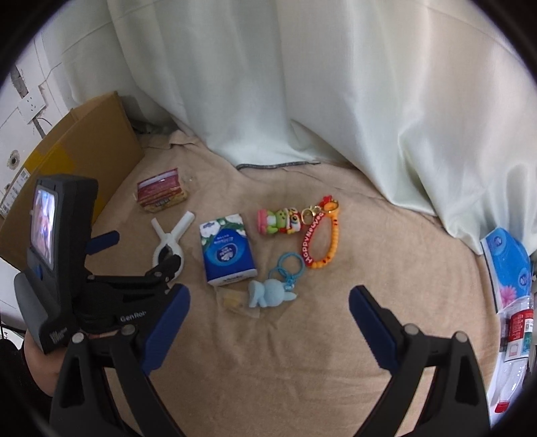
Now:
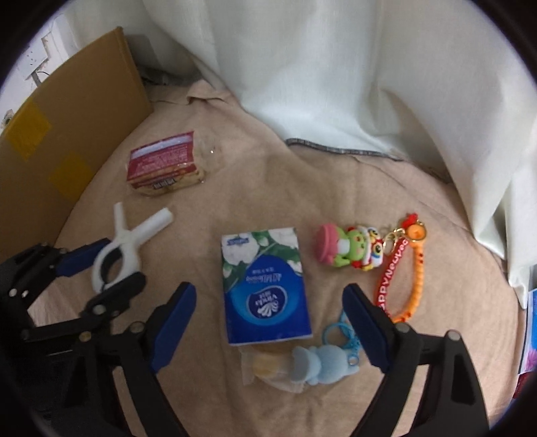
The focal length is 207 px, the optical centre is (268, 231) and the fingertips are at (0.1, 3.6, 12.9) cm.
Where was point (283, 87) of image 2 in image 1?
[233, 131]
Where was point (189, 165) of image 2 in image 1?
[177, 188]
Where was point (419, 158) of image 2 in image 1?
[334, 158]
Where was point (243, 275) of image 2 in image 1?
[212, 241]
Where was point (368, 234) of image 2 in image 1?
[288, 210]
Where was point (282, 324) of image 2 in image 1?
[235, 263]
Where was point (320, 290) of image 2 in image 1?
[262, 249]
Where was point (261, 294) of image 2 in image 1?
[222, 249]
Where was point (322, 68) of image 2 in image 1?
[256, 113]
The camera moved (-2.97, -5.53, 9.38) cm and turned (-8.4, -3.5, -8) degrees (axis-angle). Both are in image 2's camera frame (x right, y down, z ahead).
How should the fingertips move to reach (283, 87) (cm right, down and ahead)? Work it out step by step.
Match in image 1: (233, 131)
Lens distortion: too large to triangulate
Estimated depth ~ 18.5 cm
Right of the camera ~ 1.6 cm
Down from the camera ~ -15.5 cm
Offset = (right, down, depth) - fingertips = (1.6, -15.5, 18.5) - (0.1, 3.6, 12.9) = (1.5, -19.1, 5.6) cm
Is that point where the fingertips would close? no
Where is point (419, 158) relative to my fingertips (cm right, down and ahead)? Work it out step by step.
Match in image 1: (334, 158)
Lens distortion: too large to triangulate
Estimated depth ~ 17.0 cm
Right of the camera ~ 16.4 cm
Down from the camera ~ -7.9 cm
Offset = (right, down, depth) - fingertips = (16.4, -7.9, 17.0) - (0.1, 3.6, 12.9) = (16.3, -11.5, 4.1) cm
Is that point where the fingertips would close? no
